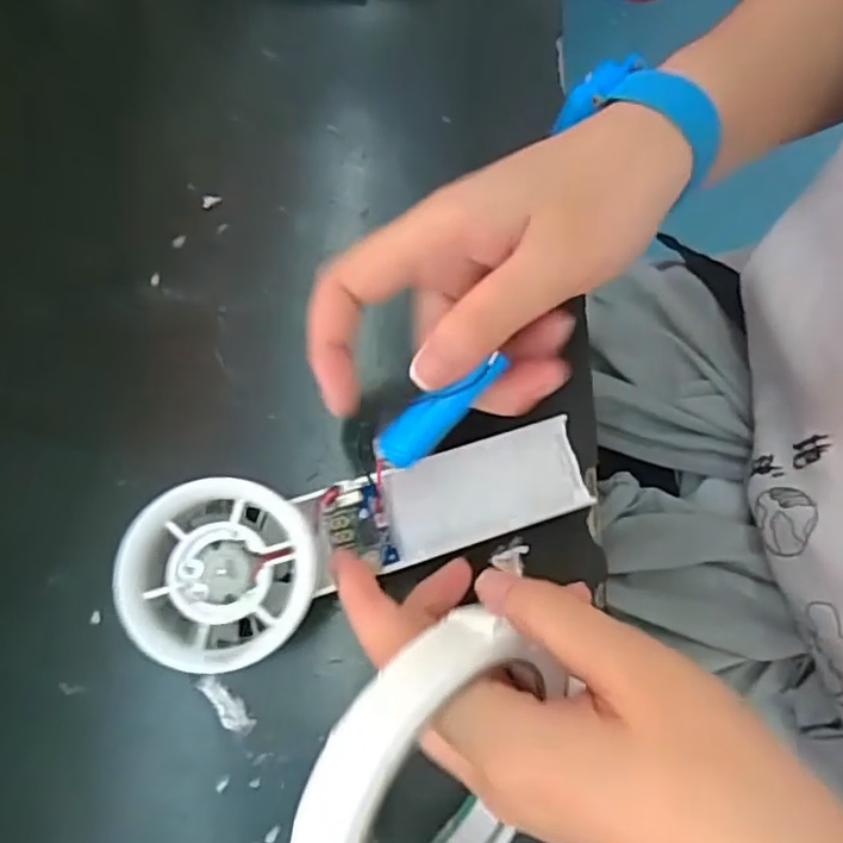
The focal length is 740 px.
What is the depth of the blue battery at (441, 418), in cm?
23.6
